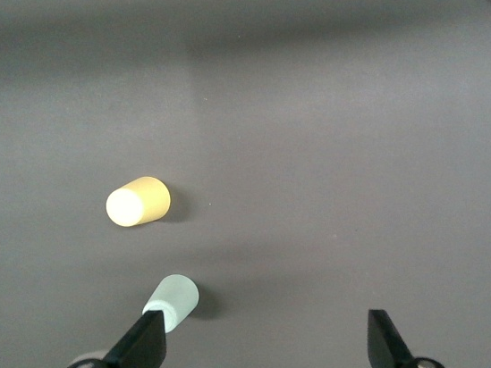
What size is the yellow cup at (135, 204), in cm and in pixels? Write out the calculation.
True size ≈ 10.2 cm
Endpoints: (110, 217), (167, 189)
Apparent size = √((167 - 110)² + (217 - 189)²) = 64 px
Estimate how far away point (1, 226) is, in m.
0.608
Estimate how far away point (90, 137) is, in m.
0.574
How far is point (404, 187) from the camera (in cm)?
56.8
